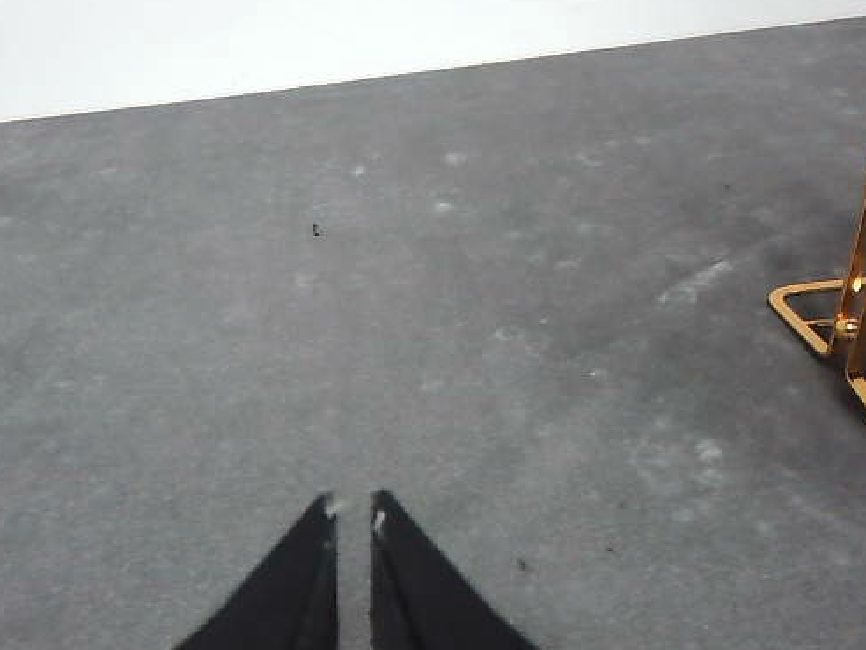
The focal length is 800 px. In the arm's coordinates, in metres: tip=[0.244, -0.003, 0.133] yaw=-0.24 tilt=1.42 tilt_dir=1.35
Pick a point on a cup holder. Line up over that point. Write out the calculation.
Cup holder: pixel (858, 300)
Where the gripper would land: below the picture
Offset right in the picture ≈ 0.178 m
Offset up in the picture ≈ 0.174 m
Picture right, in the arm's axes = (cos(yaw), sin(yaw)) = (cos(-0.24), sin(-0.24)) = (0.971, -0.238)
Picture up, in the arm's axes = (-sin(yaw), cos(yaw)) = (0.238, 0.971)
Move = offset right × picture right + offset up × picture up = 0.178 × (0.971, -0.238) + 0.174 × (0.238, 0.971) = (0.214, 0.127) m
New position = tip + move = (0.244, -0.003) + (0.214, 0.127) = (0.458, 0.124) m
Length of the move = √(0.214² + 0.127²) = 0.249 m
Already lined up (within 0.02 m)? 0.249 ≥ 0.02, so no
